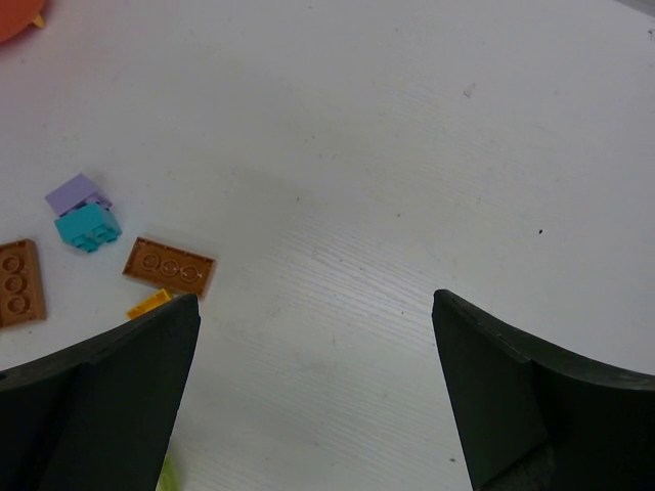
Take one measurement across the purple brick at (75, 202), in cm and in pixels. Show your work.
Actual size ≈ 3.4 cm
Opposite edges: (58, 214), (98, 188)
Apparent size = √((98 − 58)² + (214 − 188)²) = 48 px
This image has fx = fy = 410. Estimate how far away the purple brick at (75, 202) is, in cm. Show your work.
Depth = focal length × actual size ÷ apparent size = 410 × 3.4 ÷ 48 = 29.0 cm
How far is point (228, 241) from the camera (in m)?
0.331
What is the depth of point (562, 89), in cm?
39.4
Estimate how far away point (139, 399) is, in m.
0.103
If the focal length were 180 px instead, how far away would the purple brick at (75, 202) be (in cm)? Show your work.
Depth = focal length × actual size ÷ apparent size = 180 × 3.4 ÷ 48 = 12.8 cm
